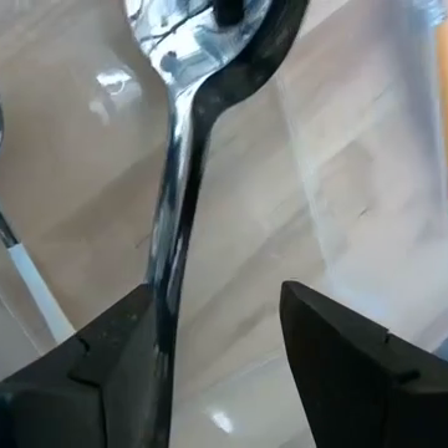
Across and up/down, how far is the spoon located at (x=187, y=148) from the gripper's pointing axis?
Left 0.4 inches and up 1.4 inches.
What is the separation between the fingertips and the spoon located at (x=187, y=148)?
1.9 inches.
